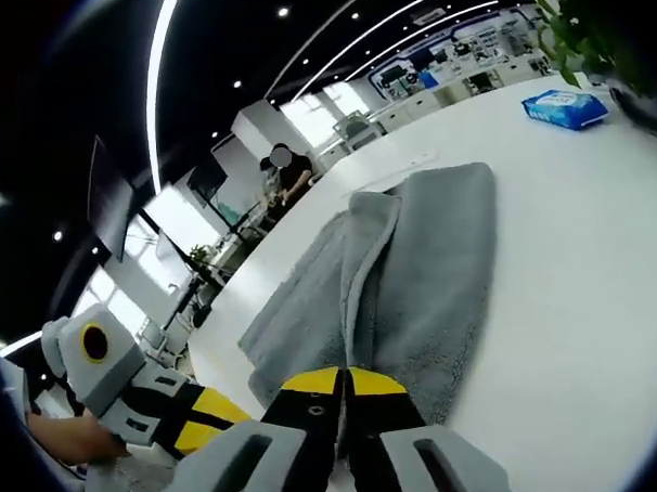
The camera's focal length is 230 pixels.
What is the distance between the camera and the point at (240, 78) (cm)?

268.2cm.

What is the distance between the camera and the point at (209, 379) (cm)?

32.6cm.

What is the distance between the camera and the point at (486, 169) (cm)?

22.8cm.

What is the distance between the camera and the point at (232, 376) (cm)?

28.4cm.

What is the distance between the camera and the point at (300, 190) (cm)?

227.3cm.

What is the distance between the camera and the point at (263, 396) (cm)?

18.8cm.

